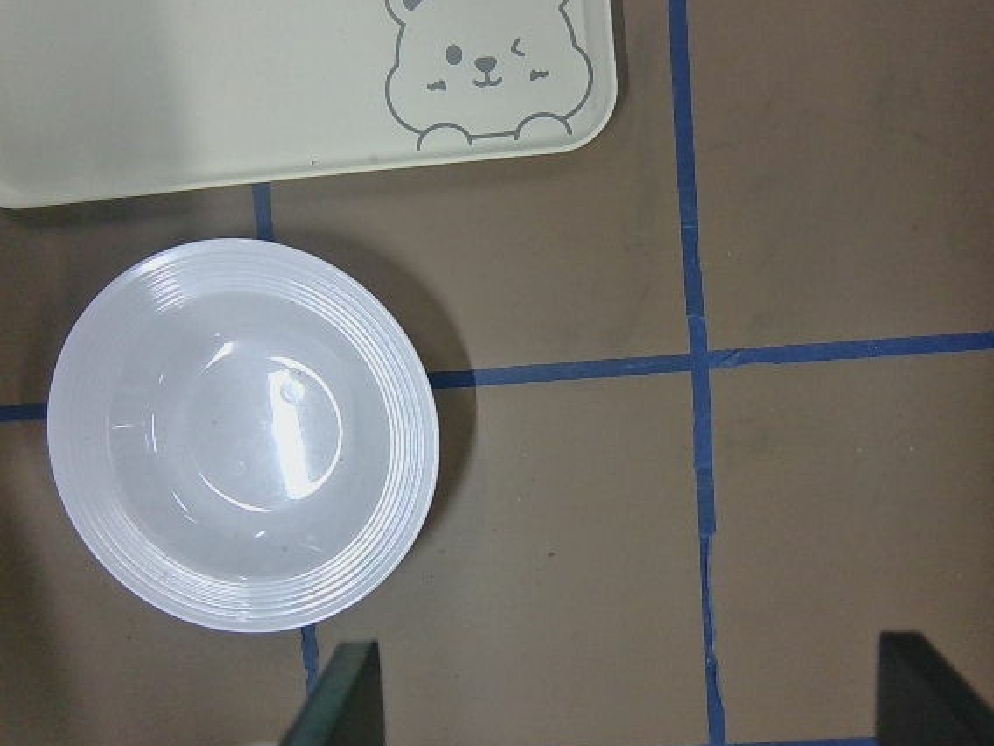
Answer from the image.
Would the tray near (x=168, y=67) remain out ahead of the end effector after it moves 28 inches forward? no
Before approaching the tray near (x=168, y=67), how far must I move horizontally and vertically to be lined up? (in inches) 9 inches to the left; 7 inches up
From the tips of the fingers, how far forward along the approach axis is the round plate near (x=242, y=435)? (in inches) about 13 inches
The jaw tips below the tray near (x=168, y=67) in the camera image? yes
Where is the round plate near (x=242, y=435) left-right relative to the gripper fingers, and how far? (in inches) 8 inches to the left
